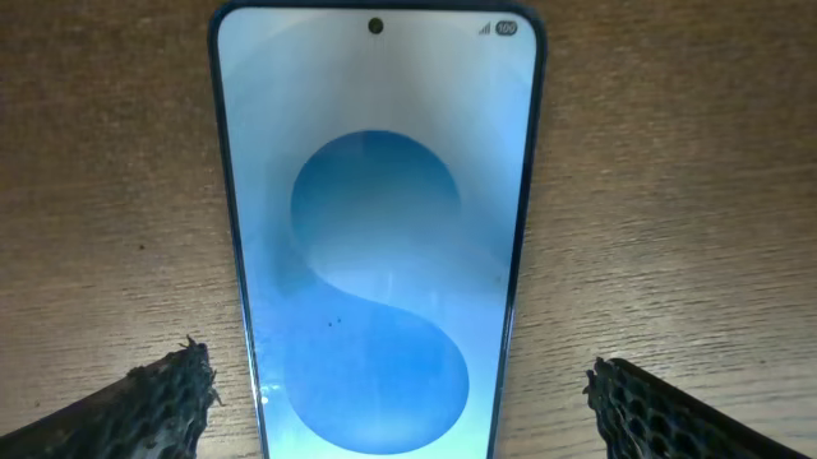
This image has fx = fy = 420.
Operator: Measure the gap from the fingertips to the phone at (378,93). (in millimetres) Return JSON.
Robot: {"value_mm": 67}
